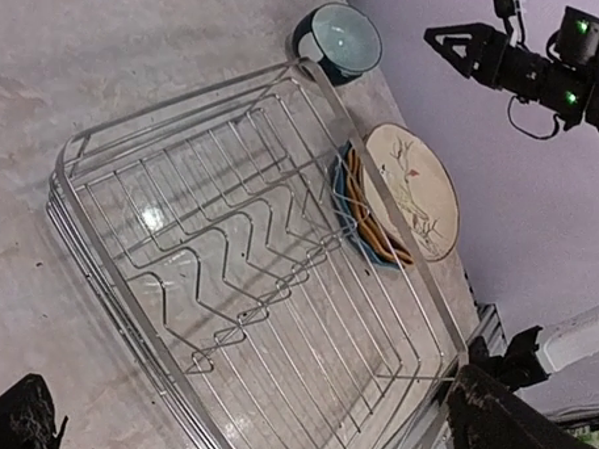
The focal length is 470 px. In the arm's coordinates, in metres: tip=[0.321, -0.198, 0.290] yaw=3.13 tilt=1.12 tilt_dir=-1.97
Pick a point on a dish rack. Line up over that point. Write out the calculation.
Dish rack: pixel (288, 351)
Spot straight below the gripper: (21, 398)
Offset right in the picture ≈ 0.264 m
Offset up in the picture ≈ 0.064 m
Picture right, in the arm's axes = (cos(yaw), sin(yaw)) = (cos(3.13), sin(3.13)) = (-1.000, 0.012)
Picture up, in the arm's axes = (-sin(yaw), cos(yaw)) = (-0.012, -1.000)
Move = offset right · picture right + offset up · picture up = 0.264 · (-1.000, 0.012) + 0.064 · (-0.012, -1.000) = (-0.265, -0.061) m
Target = tip + move = (0.321, -0.198) + (-0.265, -0.061) = (0.056, -0.259) m
Length of the move = √((-0.265)² + (-0.061)²) = 0.272 m
Lined up already (within 0.02 m)? 0.272 ≥ 0.02, so no
